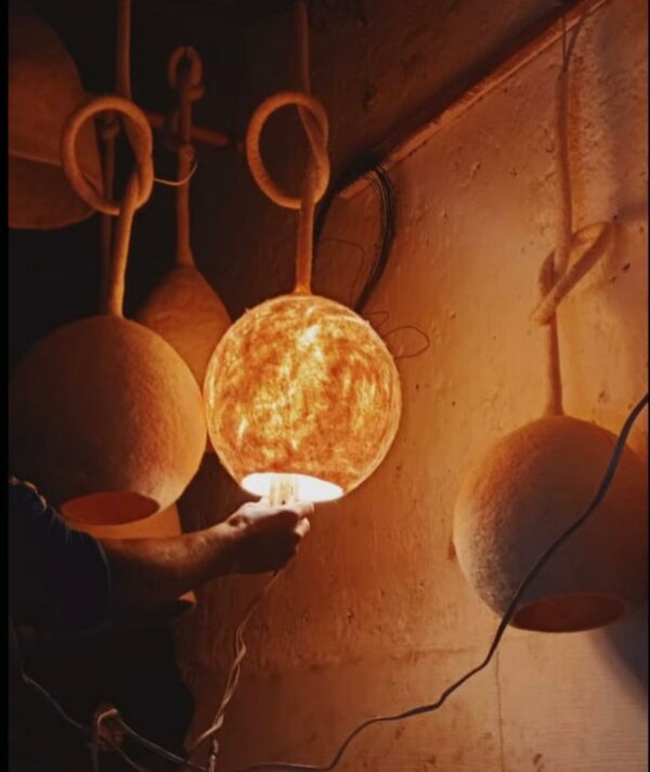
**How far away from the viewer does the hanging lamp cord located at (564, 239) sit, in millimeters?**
2354 mm.

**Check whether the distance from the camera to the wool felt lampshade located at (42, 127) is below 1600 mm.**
Nope.

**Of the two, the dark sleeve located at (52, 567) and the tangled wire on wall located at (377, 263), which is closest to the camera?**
The dark sleeve.

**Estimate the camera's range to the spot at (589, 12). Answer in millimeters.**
2457 mm.

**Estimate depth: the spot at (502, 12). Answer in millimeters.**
2653 mm.

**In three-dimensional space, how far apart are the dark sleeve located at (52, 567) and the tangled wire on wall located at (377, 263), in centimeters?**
77.1 cm.

